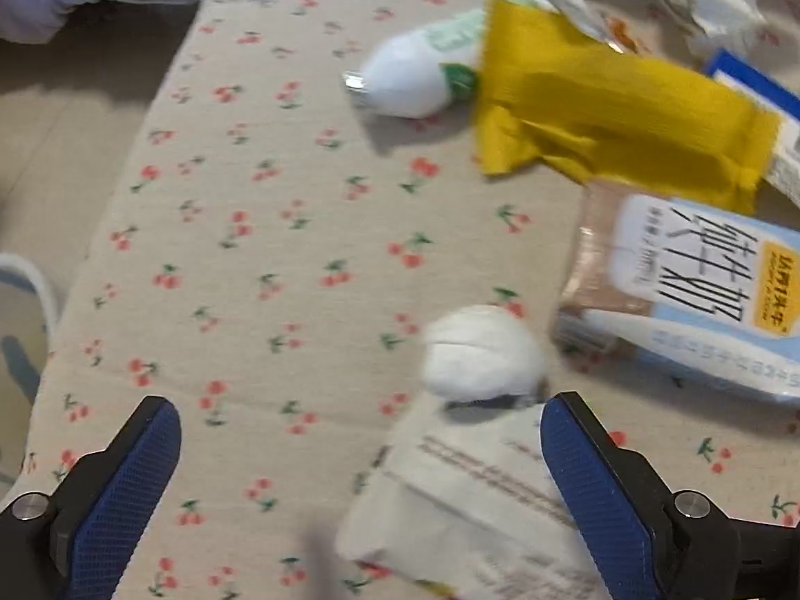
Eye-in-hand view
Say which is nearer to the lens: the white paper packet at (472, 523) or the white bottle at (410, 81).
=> From the camera's viewpoint, the closer of the white paper packet at (472, 523) and the white bottle at (410, 81) is the white paper packet.
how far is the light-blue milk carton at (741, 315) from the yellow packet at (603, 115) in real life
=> Measured point to point, the yellow packet at (603, 115) and the light-blue milk carton at (741, 315) are 8.7 cm apart.
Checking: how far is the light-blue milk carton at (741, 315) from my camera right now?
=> Seen from the camera, the light-blue milk carton at (741, 315) lies at a depth of 12.5 cm.
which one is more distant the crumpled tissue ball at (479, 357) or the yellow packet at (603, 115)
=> Of the crumpled tissue ball at (479, 357) and the yellow packet at (603, 115), the one farther from the camera is the yellow packet.
